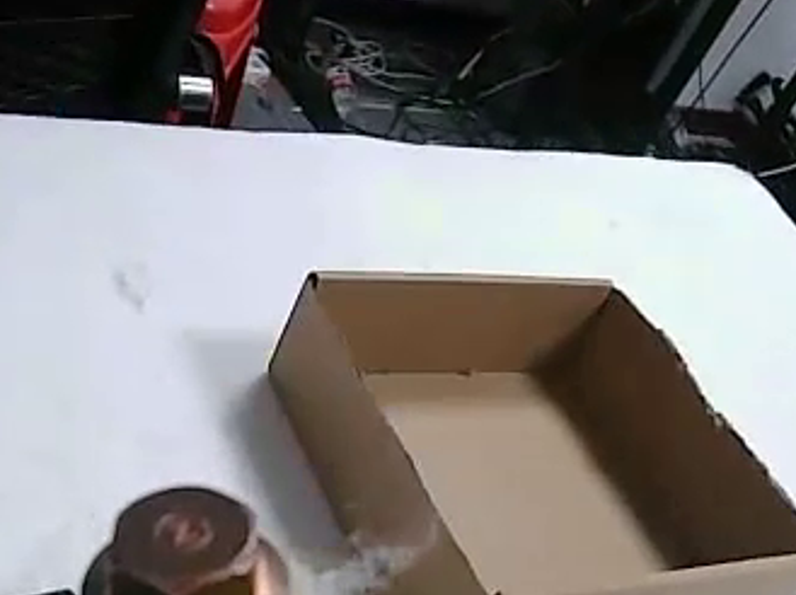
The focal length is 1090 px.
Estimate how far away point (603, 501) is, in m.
0.427
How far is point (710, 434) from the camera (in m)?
0.420
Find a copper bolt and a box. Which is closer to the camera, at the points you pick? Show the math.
Copper bolt: at (187, 588), depth ~ 10.8 cm
Box: at (504, 431), depth ~ 43.8 cm
Comparison: 10.8 < 43.8
Closer to the camera: copper bolt
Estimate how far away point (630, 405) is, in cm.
44.9
